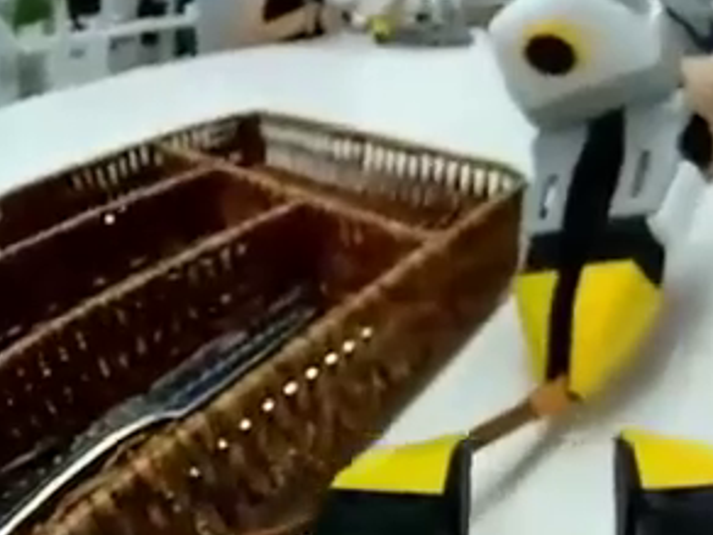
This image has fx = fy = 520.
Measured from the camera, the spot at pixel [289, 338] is 22.3 cm away.
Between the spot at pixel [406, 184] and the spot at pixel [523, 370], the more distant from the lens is the spot at pixel [406, 184].
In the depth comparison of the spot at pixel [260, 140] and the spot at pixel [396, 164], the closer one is the spot at pixel [396, 164].
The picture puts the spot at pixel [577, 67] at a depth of 18.6 cm.
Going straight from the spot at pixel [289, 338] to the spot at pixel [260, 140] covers 23.5 cm.
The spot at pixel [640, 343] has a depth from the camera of 22.0 cm.
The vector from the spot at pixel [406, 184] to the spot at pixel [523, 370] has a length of 16.0 cm.
